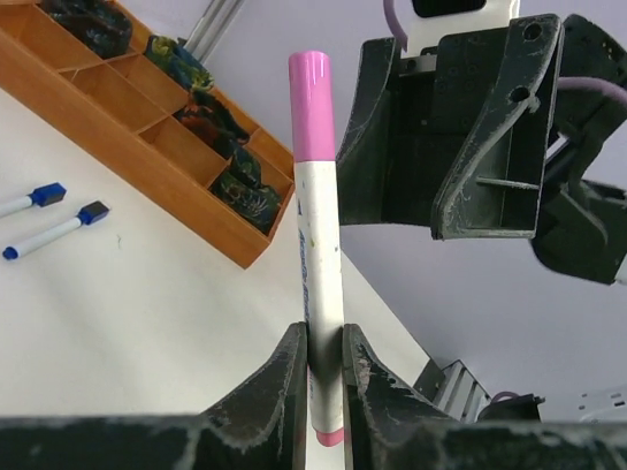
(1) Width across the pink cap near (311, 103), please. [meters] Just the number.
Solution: 0.012
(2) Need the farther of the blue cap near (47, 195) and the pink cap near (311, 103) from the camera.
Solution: blue cap
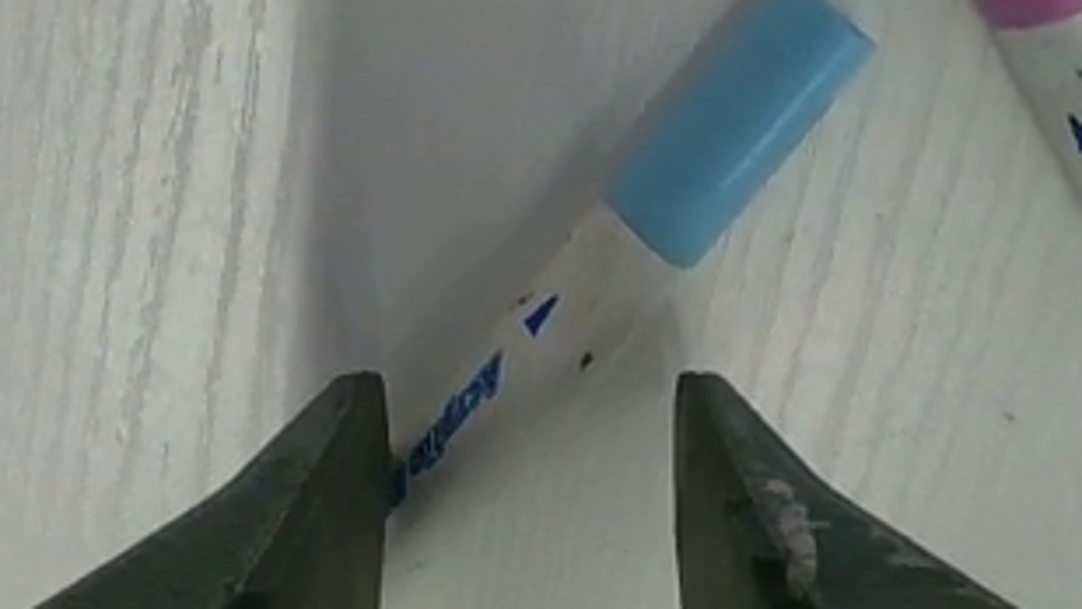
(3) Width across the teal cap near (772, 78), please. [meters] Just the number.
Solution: 0.013
